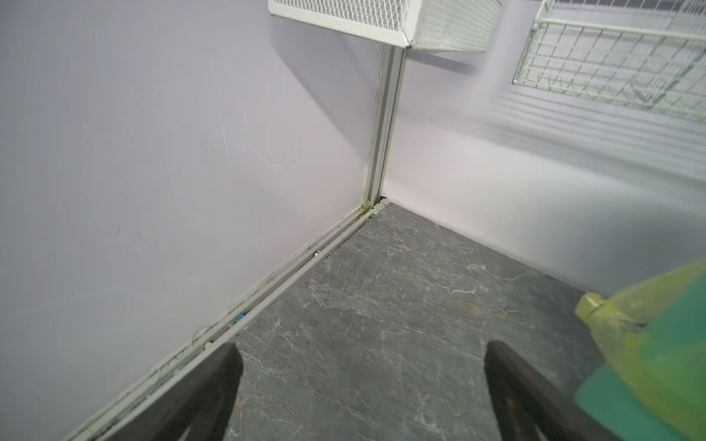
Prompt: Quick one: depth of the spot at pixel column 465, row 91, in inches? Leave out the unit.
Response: 16.5

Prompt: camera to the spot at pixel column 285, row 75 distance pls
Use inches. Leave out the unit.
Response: 11.8

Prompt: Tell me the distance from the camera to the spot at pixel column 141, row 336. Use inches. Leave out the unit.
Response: 10.2

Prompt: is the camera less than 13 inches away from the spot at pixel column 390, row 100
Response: Nope.

